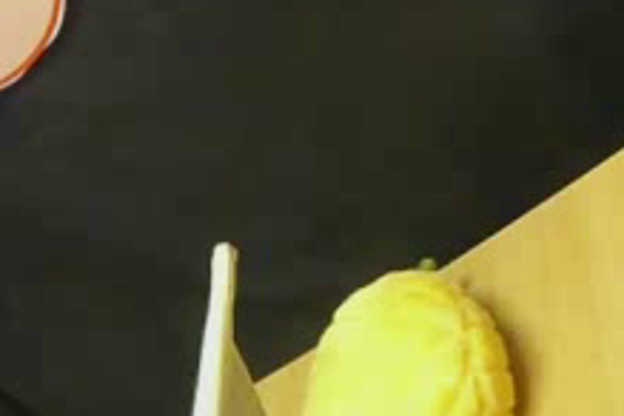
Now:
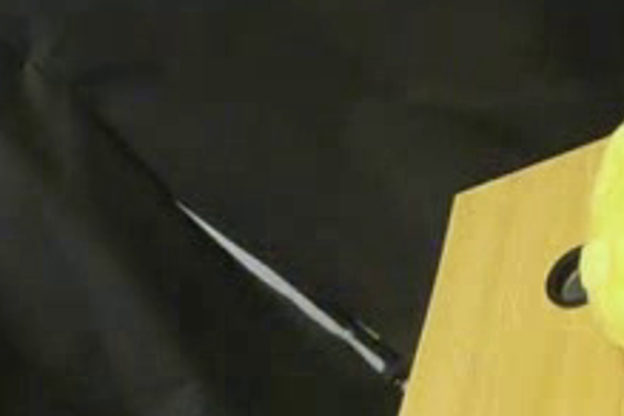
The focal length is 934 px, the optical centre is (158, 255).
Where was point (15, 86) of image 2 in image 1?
out of view
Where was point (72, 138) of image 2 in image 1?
out of view
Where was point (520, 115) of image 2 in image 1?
[300, 301]
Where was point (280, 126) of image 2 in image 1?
[106, 336]
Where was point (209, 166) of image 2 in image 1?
[58, 375]
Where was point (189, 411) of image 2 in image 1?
out of view
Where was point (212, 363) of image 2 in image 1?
out of view
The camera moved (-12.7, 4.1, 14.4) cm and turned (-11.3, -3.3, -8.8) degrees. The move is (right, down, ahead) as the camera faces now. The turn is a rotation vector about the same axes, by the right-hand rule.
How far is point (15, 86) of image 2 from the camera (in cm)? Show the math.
In image 1: out of view, so can't triangulate
Depth by eye ≈ 99.8 cm
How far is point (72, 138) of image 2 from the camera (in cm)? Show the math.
In image 1: out of view, so can't triangulate
Depth by eye ≈ 103.1 cm
